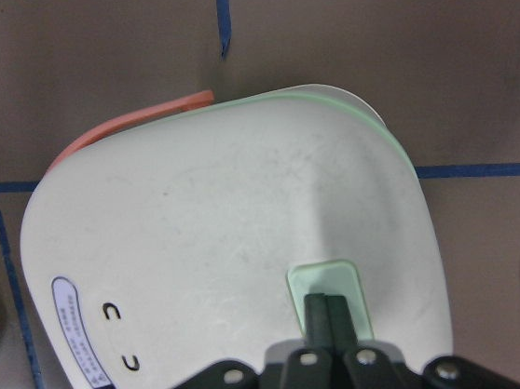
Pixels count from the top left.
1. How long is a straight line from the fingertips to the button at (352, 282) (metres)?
~0.018 m
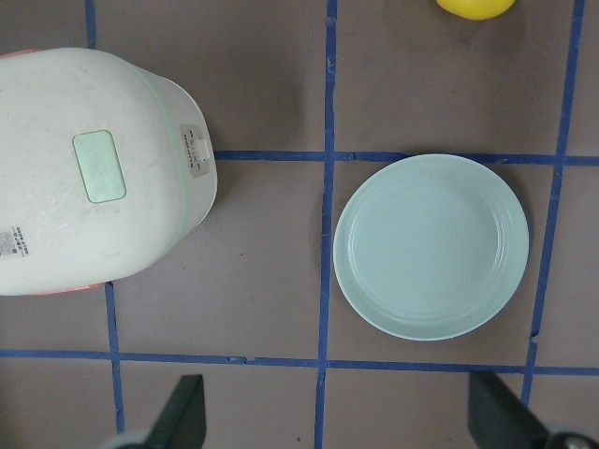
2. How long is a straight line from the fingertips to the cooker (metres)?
~0.202 m
